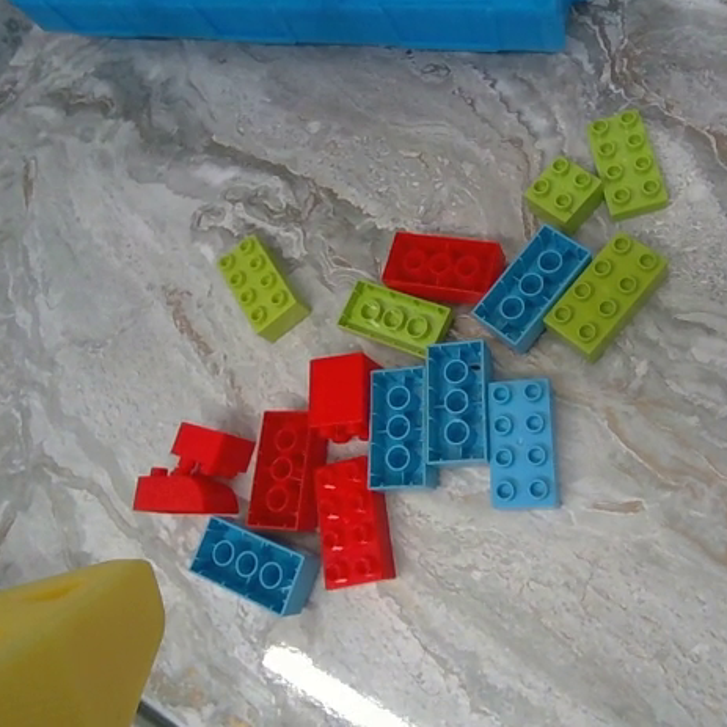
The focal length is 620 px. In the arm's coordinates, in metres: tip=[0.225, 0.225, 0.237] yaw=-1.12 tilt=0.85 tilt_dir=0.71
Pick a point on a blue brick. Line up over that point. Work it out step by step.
Blue brick: pixel (551, 263)
Spot straight below the gripper: (595, 584)
Gap right in the picture ≈ -0.005 m
Gap up in the picture ≈ 0.164 m
Picture right, in the arm's axes = (cos(yaw), sin(yaw)) = (cos(-1.12), sin(-1.12)) = (0.436, -0.900)
Picture up, in the arm's axes = (-sin(yaw), cos(yaw)) = (0.900, 0.436)
Move = gap right · picture right + gap up · picture up = -0.005 · (0.436, -0.900) + 0.164 · (0.900, 0.436) = (0.145, 0.076) m
Target = tip + move = (0.225, 0.225) + (0.145, 0.076) = (0.370, 0.301) m
Distance to move = √(0.145² + 0.076²) = 0.164 m
Lined up before moving (within 0.02 m)? 0.164 ≥ 0.02, so no
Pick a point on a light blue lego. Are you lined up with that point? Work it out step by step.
Light blue lego: pixel (520, 405)
Spot straight below the gripper: (595, 584)
Gap right in the picture ≈ -0.027 m
Gap up in the picture ≈ 0.085 m
Picture right, in the arm's axes = (cos(yaw), sin(yaw)) = (cos(-1.12), sin(-1.12)) = (0.436, -0.900)
Picture up, in the arm's axes = (-sin(yaw), cos(yaw)) = (0.900, 0.436)
Move = gap right · picture right + gap up · picture up = -0.027 · (0.436, -0.900) + 0.085 · (0.900, 0.436) = (0.065, 0.061) m
Target = tip + move = (0.225, 0.225) + (0.065, 0.061) = (0.290, 0.286) m
Distance to move = √(0.065² + 0.061²) = 0.089 m
Lined up (within 0.02 m)? 0.089 ≥ 0.02, so no
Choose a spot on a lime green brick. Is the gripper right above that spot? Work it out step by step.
Lime green brick: pixel (625, 272)
Spot straight below the gripper: (595, 584)
Gap right in the picture ≈ 0.033 m
Gap up in the picture ≈ 0.150 m
Picture right, in the arm's axes = (cos(yaw), sin(yaw)) = (cos(-1.12), sin(-1.12)) = (0.436, -0.900)
Picture up, in the arm's axes = (-sin(yaw), cos(yaw)) = (0.900, 0.436)
Move = gap right · picture right + gap up · picture up = 0.033 · (0.436, -0.900) + 0.150 · (0.900, 0.436) = (0.149, 0.036) m
Target = tip + move = (0.225, 0.225) + (0.149, 0.036) = (0.374, 0.261) m
Distance to move = √(0.149² + 0.036²) = 0.153 m
Lined up (within 0.02 m)? 0.153 ≥ 0.02, so no
